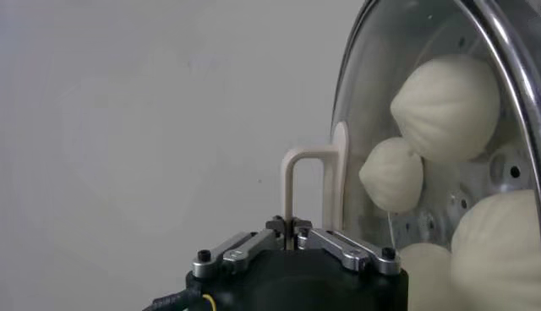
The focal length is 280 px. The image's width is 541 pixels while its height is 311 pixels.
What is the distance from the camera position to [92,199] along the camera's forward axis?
565mm

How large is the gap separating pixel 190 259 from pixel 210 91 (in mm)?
350

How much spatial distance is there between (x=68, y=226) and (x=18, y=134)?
204mm

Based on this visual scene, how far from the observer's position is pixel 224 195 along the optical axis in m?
0.566

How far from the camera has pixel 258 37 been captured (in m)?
0.520

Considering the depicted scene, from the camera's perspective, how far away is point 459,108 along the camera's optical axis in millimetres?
194

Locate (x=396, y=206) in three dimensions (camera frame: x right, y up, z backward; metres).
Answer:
(0.120, -0.047, -0.269)

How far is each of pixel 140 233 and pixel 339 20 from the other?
58.0cm

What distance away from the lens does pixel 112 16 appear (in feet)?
1.672

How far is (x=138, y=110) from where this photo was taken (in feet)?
1.765

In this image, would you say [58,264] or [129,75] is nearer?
[129,75]

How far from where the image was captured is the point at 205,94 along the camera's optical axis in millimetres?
535

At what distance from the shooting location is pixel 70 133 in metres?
0.543

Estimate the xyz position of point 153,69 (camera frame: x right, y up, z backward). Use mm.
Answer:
(-228, 168, -526)

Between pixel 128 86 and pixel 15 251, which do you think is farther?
pixel 15 251

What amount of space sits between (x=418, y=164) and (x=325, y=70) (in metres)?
0.324

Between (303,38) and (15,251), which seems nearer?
(303,38)

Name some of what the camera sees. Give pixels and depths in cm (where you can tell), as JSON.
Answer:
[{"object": "cover", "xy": [440, 34]}, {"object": "handle", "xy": [308, 170], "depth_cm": 55.7}]
